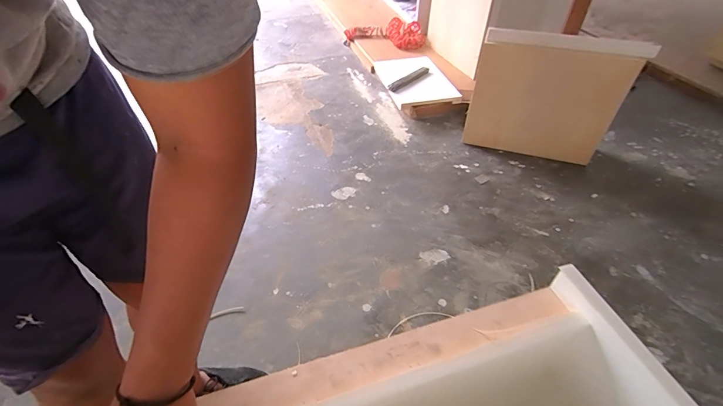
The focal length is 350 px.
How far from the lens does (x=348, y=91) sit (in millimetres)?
1958

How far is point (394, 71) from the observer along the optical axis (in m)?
1.99

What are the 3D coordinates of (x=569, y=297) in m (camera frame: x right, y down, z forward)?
(0.277, 0.126, 0.469)

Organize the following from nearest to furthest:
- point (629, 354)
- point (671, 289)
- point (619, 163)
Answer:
point (629, 354) → point (671, 289) → point (619, 163)

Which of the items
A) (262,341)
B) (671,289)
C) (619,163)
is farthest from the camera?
(619,163)

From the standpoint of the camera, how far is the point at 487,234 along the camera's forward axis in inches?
49.29

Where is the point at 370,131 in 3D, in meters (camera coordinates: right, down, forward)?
(0.041, -0.346, 1.695)

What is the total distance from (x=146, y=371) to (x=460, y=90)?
1753mm

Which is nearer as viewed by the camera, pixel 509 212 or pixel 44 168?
pixel 44 168

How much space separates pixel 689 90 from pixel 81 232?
9.373ft

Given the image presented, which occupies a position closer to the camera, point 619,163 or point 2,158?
point 2,158

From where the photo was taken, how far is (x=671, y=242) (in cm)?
125.6

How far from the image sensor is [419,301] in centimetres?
106.0

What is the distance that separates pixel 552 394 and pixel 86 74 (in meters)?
0.97

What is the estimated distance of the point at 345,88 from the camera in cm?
199.2

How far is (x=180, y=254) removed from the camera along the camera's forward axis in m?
0.28

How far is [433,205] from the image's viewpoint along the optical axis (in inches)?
52.89

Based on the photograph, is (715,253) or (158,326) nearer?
(158,326)

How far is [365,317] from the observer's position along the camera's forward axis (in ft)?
3.34

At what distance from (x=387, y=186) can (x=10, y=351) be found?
45.68 inches

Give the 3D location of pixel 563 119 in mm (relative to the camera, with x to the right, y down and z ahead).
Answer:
(810, -332, 1411)

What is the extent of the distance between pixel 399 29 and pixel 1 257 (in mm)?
2319

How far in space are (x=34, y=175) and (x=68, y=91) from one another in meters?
0.10
